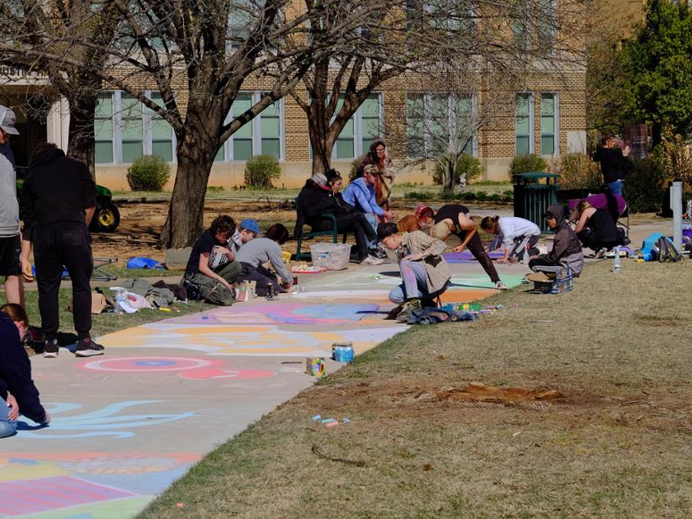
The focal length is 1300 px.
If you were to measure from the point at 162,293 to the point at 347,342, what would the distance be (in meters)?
3.91

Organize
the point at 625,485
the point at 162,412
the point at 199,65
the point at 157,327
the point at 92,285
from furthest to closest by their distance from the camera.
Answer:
the point at 199,65, the point at 92,285, the point at 157,327, the point at 162,412, the point at 625,485

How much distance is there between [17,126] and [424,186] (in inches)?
581

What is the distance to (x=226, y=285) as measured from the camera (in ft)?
47.2

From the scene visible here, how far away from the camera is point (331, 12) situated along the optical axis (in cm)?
1859

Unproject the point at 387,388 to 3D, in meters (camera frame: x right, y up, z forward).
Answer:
(0.29, -0.91, 9.23)

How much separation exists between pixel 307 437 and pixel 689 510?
2377 millimetres

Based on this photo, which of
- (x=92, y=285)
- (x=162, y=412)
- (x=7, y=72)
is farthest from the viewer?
(x=7, y=72)

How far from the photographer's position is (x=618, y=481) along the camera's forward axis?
6.65 meters

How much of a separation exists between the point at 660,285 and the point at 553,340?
478 centimetres

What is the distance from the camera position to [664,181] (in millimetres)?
29705

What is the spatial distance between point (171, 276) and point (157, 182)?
87.4 feet

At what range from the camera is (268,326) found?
12831 millimetres

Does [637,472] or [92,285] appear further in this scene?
[92,285]

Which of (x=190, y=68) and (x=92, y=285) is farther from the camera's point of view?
(x=190, y=68)

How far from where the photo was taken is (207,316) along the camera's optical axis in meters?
13.5

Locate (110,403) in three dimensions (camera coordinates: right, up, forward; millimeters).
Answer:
(-1613, -985, 8890)

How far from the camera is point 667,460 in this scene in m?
7.06

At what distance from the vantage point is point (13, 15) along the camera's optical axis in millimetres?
19540

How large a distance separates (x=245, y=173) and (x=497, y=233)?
2731 centimetres

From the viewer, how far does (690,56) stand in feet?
184

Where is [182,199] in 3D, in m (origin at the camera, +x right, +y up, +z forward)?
(-2.54, 0.94, 20.20)

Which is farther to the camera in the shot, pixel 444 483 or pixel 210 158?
pixel 210 158
